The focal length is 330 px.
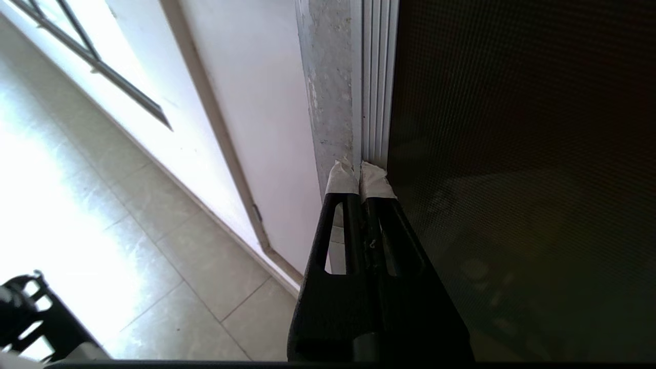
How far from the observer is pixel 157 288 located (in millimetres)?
1548

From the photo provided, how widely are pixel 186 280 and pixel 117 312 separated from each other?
329 mm

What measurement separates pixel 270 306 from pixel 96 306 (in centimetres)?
83.8

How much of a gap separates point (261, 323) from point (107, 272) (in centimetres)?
87.7

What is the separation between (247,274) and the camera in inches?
60.66

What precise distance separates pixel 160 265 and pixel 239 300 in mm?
477

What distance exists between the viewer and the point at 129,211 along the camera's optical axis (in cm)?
187.9

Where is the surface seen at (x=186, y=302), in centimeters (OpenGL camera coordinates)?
(-65.4, -53.5, -148.8)

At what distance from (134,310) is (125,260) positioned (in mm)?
304

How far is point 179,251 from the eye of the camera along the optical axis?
5.455 ft

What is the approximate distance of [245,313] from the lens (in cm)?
142.6

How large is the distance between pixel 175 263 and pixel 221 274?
0.260 m

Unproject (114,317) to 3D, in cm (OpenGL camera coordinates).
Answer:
(-98.1, -60.3, -148.1)

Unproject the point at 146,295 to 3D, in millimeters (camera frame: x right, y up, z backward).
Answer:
(-861, -522, -1532)

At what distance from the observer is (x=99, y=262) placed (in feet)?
5.524

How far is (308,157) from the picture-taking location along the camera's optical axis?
2.250ft

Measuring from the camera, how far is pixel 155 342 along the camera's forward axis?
138.9cm

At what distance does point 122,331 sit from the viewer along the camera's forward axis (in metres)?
1.437
